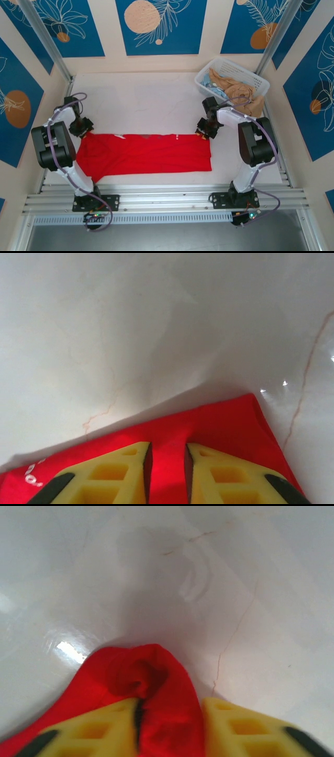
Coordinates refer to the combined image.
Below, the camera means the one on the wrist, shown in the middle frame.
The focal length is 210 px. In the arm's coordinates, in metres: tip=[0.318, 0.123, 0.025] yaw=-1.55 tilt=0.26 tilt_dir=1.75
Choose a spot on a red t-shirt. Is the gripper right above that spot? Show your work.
Red t-shirt: at (224, 425)
Going straight down, the gripper lands at: (169, 450)
Gap right in the picture ≈ 0.022 m
Gap up in the picture ≈ 0.019 m
Picture right, in the arm's axes = (cos(yaw), sin(yaw)) = (cos(-1.55), sin(-1.55)) = (0.021, -1.000)
Picture up, in the arm's axes = (-sin(yaw), cos(yaw)) = (1.000, 0.021)
Move = gap right * picture right + gap up * picture up = 0.022 * (0.021, -1.000) + 0.019 * (1.000, 0.021) = (0.019, -0.022) m
New position = tip + move = (0.318, 0.123) + (0.019, -0.022) = (0.337, 0.101) m
Length of the move = sqrt(0.019^2 + (-0.022)^2) = 0.029 m
Lined up (within 0.02 m)? 0.029 >= 0.02, so no
